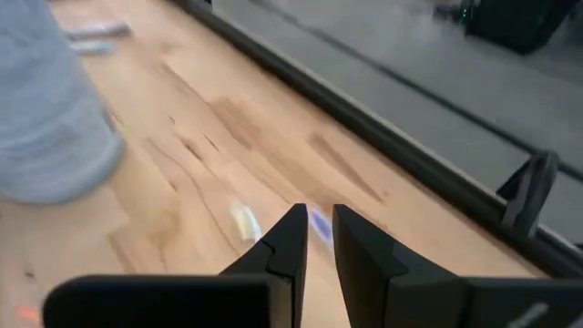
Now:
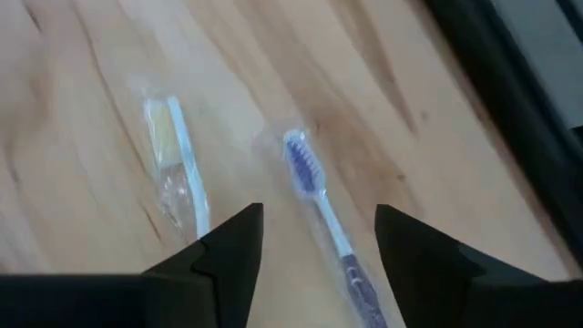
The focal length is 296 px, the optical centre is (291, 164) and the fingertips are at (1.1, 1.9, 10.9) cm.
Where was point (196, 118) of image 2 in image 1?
[260, 214]
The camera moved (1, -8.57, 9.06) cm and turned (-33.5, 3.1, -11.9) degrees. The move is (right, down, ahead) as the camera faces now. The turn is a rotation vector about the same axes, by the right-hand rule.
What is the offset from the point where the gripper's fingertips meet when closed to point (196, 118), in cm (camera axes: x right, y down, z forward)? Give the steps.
In image 1: (260, 214)
Lens distortion: small
With the camera's turn undone = (260, 214) rotated by (33.5, -3.1, 11.9) degrees = (249, 23)
Disparity in y = 23 − 118 = -95 px
Pixels from centre = 23 − 164 = -141 px
Depth = (focal length × move down − pixels from centre × move ahead) / disparity = (296 × (-8.57) − (-141) × 9.06) / (-95) = (-2536.72 − (-1277.46)) / (-95) = -1259.26 / (-95) = 13.3 cm
Right of the camera = (x − centre x) × depth / focal length = (196 − 291) × 13.3 / 296 = -4.3 cm
Down from the camera = (y − centre y) × depth / focal length = (118 − 164) × 13.3 / 296 = -2.1 cm
Offset = (right, down, depth) − fingertips = (-4.3, -2.1, 13.3) − (1.1, 1.9, 10.9) = (-5.4, -4.0, 2.4) cm
Would the fingertips close on that exact spot? no
